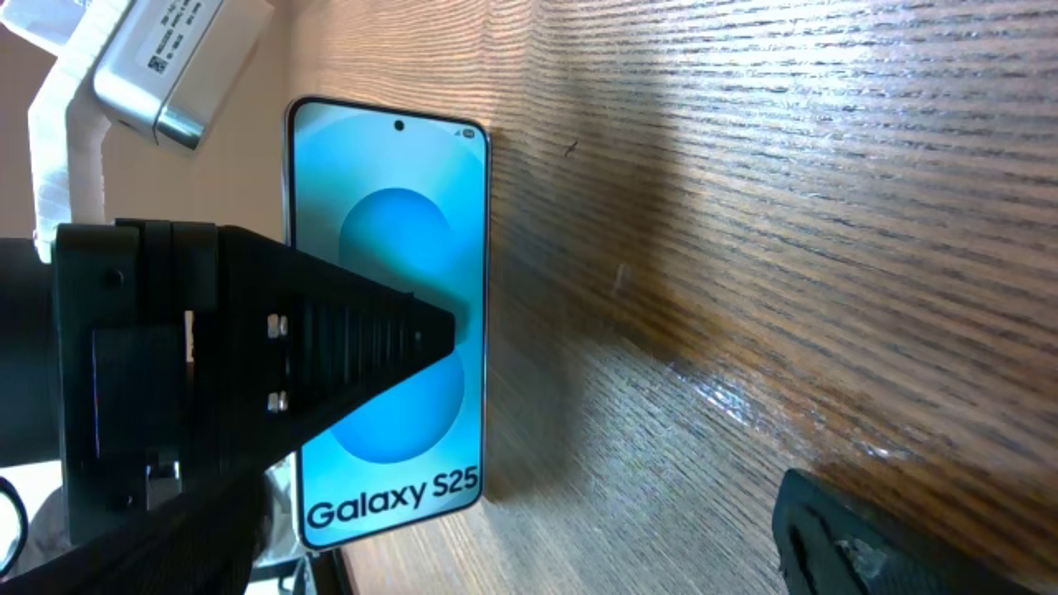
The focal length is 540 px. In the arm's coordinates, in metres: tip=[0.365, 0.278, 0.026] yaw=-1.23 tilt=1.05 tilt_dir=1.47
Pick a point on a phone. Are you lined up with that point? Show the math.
Phone: at (387, 166)
Going straight down, the gripper lands at: (689, 450)
Offset right in the image ≈ -0.085 m
Offset up in the image ≈ 0.072 m
Image right, in the arm's axes = (cos(yaw), sin(yaw)) = (cos(-1.23), sin(-1.23)) = (0.334, -0.942)
Image up, in the arm's axes = (-sin(yaw), cos(yaw)) = (0.942, 0.334)
Move = offset right * image right + offset up * image up = -0.085 * (0.334, -0.942) + 0.072 * (0.942, 0.334) = (0.039, 0.104) m
Goal = tip + move = (0.365, 0.278) + (0.039, 0.104) = (0.404, 0.382) m
Length of the move = sqrt(0.039^2 + 0.104^2) = 0.111 m
Lined up (within 0.02 m)? 0.111 >= 0.02, so no
